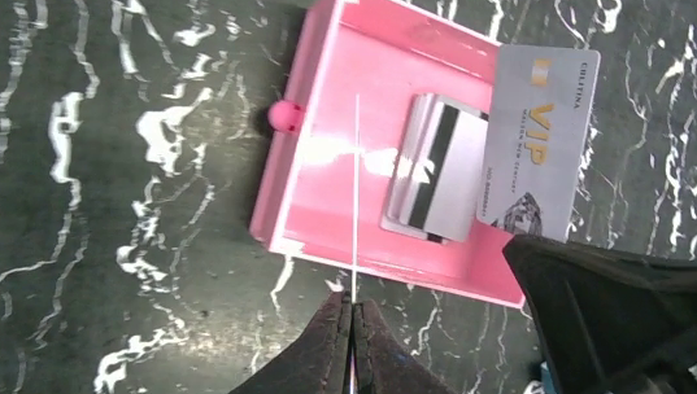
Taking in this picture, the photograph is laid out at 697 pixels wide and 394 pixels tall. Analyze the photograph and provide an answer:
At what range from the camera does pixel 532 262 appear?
246mm

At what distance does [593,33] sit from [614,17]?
23 mm

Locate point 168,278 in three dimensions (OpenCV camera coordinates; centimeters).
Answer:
(-11.3, 5.1, 35.1)

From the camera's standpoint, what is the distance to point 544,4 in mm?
423

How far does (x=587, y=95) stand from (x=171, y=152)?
0.24 metres

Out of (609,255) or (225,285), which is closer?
(609,255)

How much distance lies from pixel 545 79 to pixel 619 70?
24.2cm

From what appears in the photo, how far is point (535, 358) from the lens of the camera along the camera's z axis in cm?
44.3

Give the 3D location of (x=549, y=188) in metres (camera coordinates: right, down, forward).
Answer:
(0.092, -0.004, 0.256)

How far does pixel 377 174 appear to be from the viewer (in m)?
0.39

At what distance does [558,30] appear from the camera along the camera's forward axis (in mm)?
428

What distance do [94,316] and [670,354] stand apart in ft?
1.01

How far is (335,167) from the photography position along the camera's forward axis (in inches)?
14.80

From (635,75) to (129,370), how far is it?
43.7 cm

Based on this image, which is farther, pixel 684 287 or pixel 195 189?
pixel 195 189

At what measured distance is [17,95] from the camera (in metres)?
0.32

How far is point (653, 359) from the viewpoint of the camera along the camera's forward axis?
0.18 metres

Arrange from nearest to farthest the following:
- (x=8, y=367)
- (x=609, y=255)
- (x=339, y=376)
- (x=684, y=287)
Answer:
(x=339, y=376), (x=684, y=287), (x=609, y=255), (x=8, y=367)

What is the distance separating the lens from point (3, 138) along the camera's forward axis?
31.8cm

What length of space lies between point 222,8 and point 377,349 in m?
0.30

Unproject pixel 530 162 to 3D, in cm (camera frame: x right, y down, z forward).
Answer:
(8.5, -1.6, 26.3)

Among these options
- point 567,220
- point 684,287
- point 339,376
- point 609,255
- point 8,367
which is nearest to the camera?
point 339,376

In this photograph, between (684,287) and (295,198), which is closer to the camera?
(684,287)
